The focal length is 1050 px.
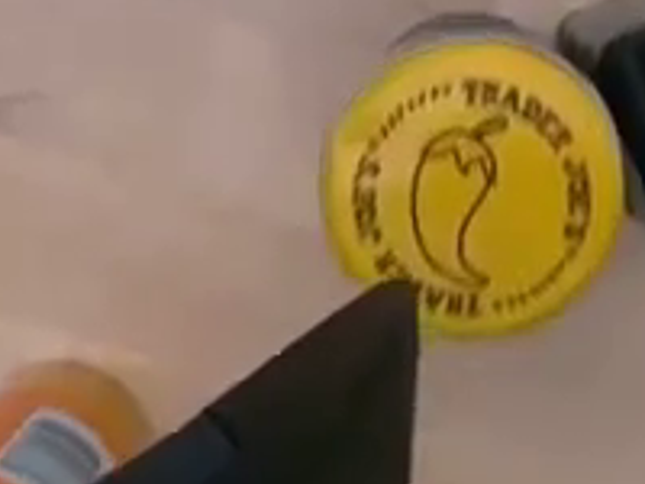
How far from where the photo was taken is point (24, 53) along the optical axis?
27.6 centimetres

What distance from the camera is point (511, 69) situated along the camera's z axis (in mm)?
157

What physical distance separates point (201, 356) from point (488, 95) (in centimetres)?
15.5

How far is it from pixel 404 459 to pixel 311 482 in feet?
0.109

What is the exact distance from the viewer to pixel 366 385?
0.082 meters

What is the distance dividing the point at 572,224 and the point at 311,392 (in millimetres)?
90

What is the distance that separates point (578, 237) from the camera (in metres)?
0.160

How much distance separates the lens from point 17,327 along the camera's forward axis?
0.297 metres

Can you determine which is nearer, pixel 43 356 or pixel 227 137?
pixel 227 137

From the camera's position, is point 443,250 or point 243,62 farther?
point 243,62

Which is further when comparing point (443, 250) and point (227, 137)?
point (227, 137)

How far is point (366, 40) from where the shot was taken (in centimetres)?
26.4

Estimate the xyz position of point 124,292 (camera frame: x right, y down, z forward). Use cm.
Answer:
(-5.1, 1.2, 29.0)

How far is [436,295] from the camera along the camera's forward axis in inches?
6.51

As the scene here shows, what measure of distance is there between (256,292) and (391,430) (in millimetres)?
195

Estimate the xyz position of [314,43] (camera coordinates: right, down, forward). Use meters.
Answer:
(-0.001, -0.051, 0.266)

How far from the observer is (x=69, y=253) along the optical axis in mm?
289
